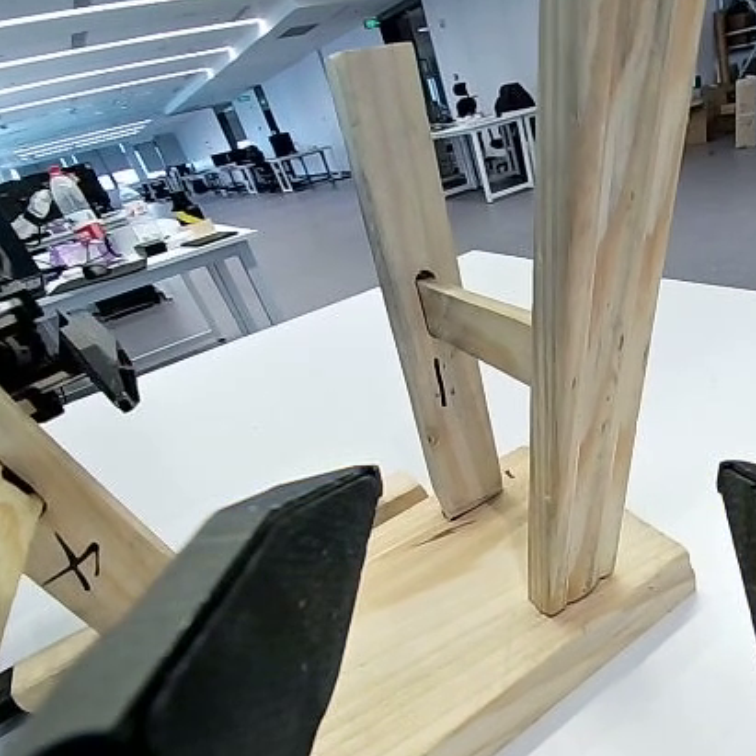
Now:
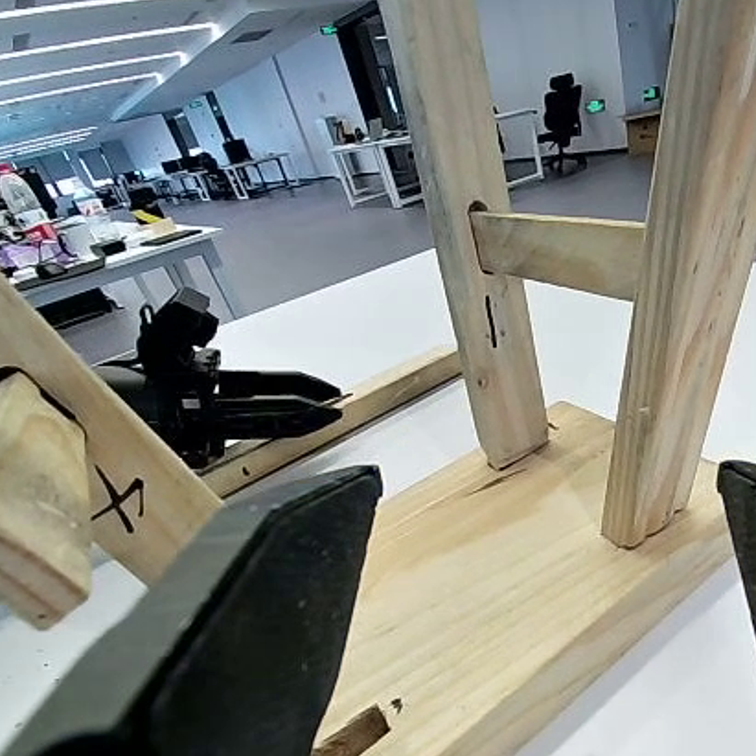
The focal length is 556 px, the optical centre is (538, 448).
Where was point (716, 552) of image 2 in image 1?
[638, 620]
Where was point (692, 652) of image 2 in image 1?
[601, 723]
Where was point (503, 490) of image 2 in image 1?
[449, 542]
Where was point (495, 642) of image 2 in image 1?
[409, 707]
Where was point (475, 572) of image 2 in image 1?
[406, 630]
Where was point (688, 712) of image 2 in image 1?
out of view
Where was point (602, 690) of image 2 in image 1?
out of view
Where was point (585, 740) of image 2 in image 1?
out of view
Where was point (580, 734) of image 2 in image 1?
out of view
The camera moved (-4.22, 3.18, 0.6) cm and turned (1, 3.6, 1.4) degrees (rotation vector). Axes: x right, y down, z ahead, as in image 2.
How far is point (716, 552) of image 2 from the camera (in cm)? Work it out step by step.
Same point in image 1: (638, 620)
Lens distortion: small
Corrected for the turn = (638, 620) rotated by (-1, -3.6, -1.4) degrees = (607, 627)
Disparity in x = 607 - 716 = -109 px
Pixels from centre = 607 - 538 = 69 px
Depth = (focal length * move right - pixels from centre * move ahead) / disparity = (556 * (-4.22) - 69 * 0.6) / (-109) = (-2346.32 - 41.4) / (-109) = -2387.72 / (-109) = 21.9 cm
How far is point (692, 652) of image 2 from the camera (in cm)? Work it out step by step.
Same point in image 1: (601, 723)
Lens distortion: small
Corrected for the turn = (601, 723) rotated by (-1, -3.6, -1.4) degrees = (573, 732)
Disparity in x = 573 - 692 = -119 px
Pixels from centre = 573 - 538 = 35 px
Depth = (focal length * move right - pixels from centre * move ahead) / disparity = (556 * (-4.22) - 35 * 0.6) / (-119) = (-2346.32 - 21) / (-119) = -2367.32 / (-119) = 19.9 cm
